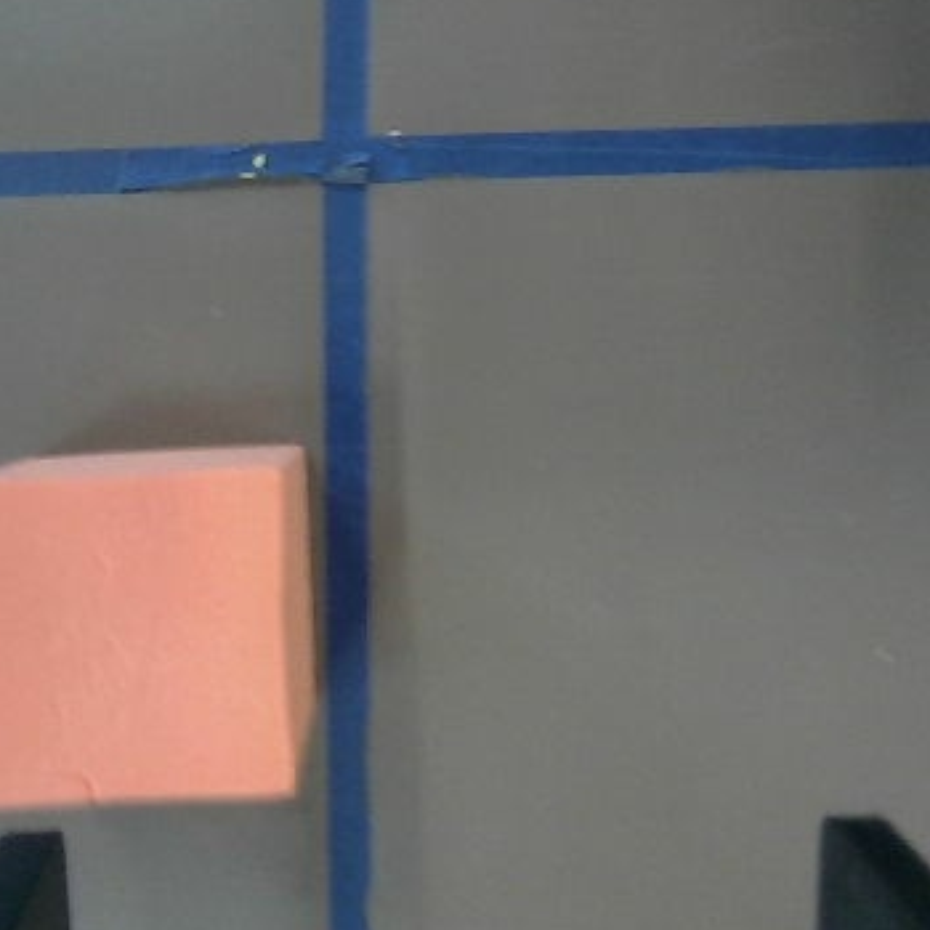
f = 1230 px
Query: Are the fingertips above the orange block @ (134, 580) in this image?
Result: No.
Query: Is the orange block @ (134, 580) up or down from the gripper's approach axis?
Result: Move the gripper up.
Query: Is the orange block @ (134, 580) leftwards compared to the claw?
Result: yes
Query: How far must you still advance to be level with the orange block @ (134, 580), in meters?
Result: That'd be 0.061 m.
